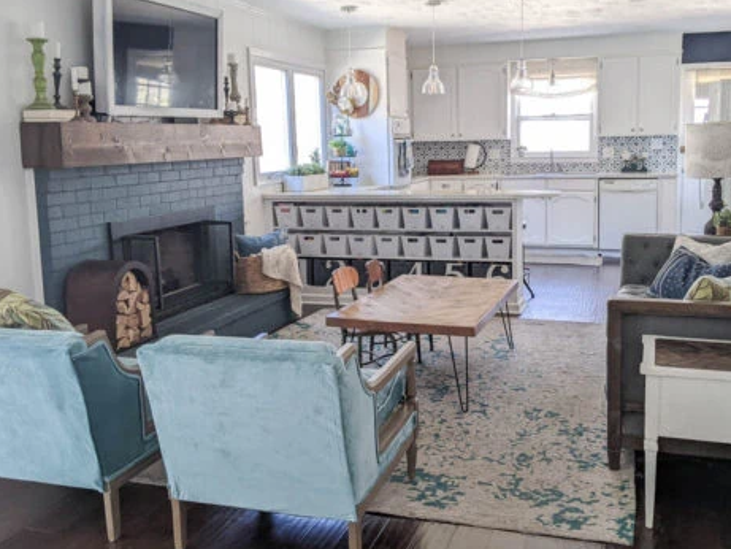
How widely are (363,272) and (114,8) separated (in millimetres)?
2994

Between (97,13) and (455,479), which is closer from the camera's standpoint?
(455,479)

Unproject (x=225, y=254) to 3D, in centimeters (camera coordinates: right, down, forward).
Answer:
(-107, -15, 613)

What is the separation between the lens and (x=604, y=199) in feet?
29.3

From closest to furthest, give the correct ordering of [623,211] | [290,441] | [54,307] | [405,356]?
[290,441] → [405,356] → [54,307] → [623,211]

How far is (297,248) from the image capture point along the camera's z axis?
23.0ft

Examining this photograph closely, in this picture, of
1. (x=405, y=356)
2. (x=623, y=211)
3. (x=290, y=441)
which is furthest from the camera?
(x=623, y=211)

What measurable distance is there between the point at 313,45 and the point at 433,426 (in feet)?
16.6

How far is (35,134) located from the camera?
4300 mm

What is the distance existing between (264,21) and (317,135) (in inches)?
60.6

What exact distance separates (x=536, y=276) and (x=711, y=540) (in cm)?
547

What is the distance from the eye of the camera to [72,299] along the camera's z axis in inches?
179

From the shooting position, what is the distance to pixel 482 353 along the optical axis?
5171 millimetres

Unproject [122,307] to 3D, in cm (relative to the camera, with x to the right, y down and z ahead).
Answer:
(-137, 18, 455)

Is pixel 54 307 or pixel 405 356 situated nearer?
pixel 405 356

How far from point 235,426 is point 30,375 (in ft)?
2.51

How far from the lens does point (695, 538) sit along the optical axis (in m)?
2.76

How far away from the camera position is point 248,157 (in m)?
6.50

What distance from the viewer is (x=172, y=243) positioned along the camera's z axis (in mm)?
5769

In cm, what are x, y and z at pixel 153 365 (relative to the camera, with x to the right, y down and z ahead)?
(-68, 29, 259)

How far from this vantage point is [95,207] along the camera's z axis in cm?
482

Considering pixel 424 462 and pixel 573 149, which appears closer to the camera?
pixel 424 462

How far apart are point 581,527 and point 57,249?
3.22 metres
